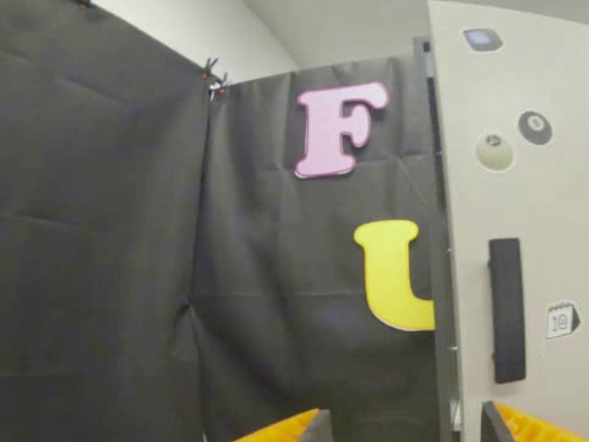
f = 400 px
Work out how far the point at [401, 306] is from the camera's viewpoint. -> 0.922 metres.
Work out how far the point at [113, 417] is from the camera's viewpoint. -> 0.804 metres.
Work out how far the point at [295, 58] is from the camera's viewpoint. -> 3.127 metres.
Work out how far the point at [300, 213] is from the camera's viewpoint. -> 1.122 metres.
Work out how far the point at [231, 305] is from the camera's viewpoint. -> 1.118 metres.
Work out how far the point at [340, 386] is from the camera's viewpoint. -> 0.948 metres.
